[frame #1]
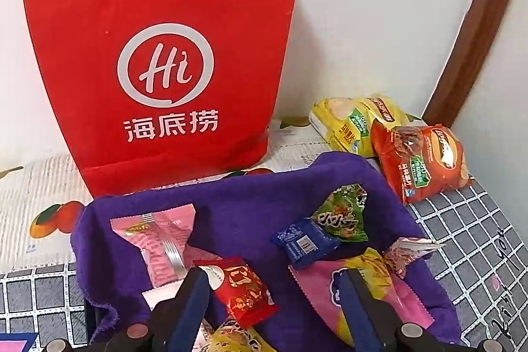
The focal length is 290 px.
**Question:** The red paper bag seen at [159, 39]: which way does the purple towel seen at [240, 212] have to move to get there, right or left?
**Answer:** left

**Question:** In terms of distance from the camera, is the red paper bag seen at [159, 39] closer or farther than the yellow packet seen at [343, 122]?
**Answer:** closer

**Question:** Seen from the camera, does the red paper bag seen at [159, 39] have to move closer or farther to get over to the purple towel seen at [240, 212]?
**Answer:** farther

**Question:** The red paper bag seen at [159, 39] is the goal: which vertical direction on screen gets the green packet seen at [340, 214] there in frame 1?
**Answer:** up

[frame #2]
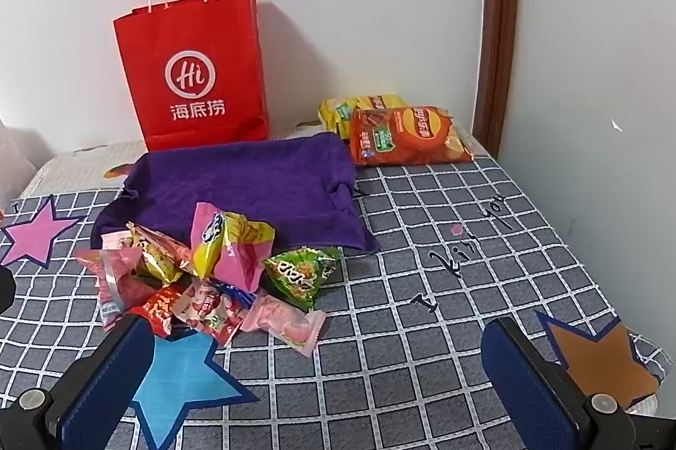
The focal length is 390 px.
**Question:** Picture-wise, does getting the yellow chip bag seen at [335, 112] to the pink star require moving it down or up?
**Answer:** down

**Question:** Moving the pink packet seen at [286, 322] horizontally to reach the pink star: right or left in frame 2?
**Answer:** left

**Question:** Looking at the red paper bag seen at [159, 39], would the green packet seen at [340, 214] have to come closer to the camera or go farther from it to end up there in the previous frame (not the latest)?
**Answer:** closer

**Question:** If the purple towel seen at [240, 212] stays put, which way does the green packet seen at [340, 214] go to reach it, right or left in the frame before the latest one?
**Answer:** left

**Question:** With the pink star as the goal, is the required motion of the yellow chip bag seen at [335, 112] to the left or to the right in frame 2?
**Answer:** left

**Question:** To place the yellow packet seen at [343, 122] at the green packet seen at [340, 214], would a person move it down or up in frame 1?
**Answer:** down

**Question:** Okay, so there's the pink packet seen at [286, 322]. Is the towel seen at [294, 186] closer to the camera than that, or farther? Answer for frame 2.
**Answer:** farther

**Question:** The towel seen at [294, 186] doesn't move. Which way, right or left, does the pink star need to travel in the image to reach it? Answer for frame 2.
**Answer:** right

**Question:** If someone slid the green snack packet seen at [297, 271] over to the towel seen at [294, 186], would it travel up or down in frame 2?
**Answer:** up

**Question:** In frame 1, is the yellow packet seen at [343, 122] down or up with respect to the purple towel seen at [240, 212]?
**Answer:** up

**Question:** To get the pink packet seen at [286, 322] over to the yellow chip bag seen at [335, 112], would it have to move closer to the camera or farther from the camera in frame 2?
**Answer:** farther

